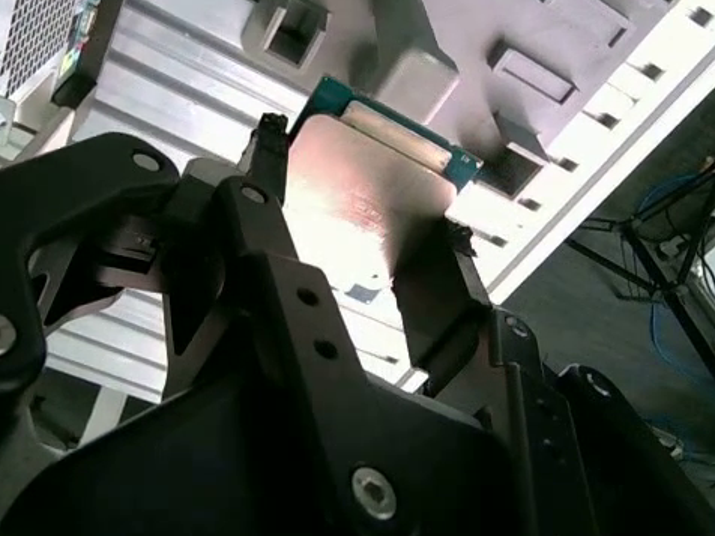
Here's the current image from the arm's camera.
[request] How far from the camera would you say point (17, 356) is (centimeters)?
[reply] Around 6.0 centimeters.
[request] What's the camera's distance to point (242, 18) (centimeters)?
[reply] Around 36.2 centimeters.
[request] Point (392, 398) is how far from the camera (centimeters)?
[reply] Somewhere near 8.8 centimeters.
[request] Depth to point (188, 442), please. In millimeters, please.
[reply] That's 65 millimeters.
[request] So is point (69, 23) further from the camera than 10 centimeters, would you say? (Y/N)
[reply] Y
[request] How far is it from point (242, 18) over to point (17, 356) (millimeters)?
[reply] Looks like 347 millimeters.
